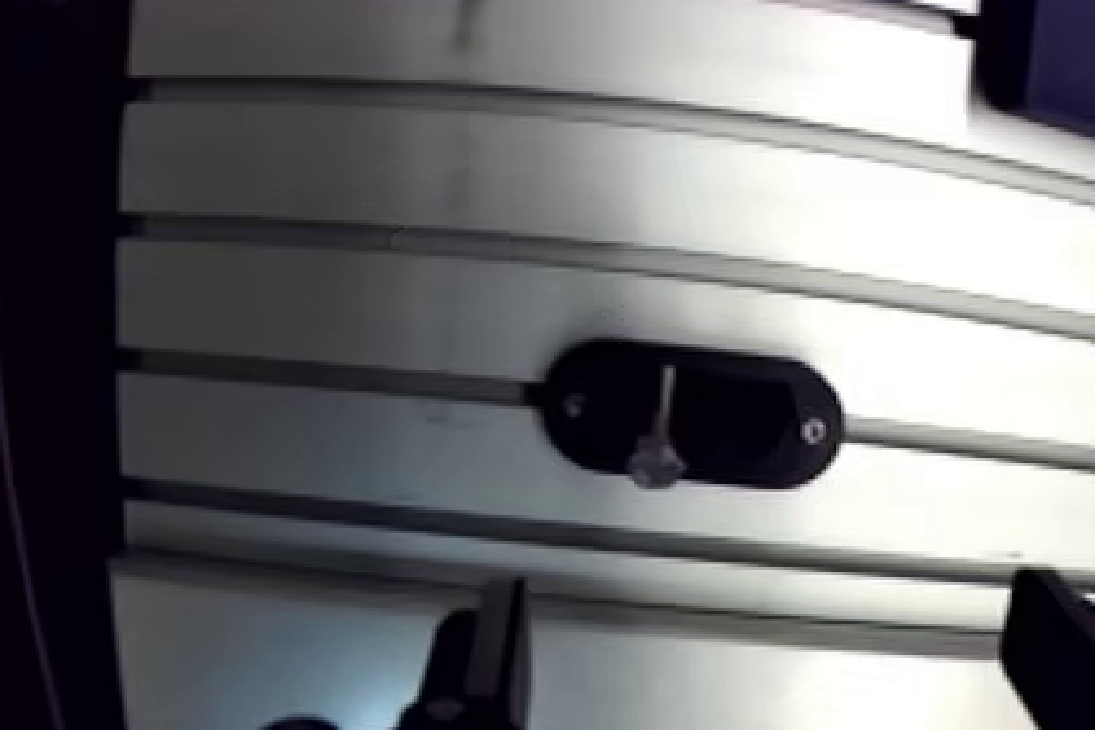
What depth would a depth sensor at the camera report for the black oval holder @ [692, 412], in mm? 332
Give me a length estimate for the black oval holder @ [692, 412]. I need it in mm. 112
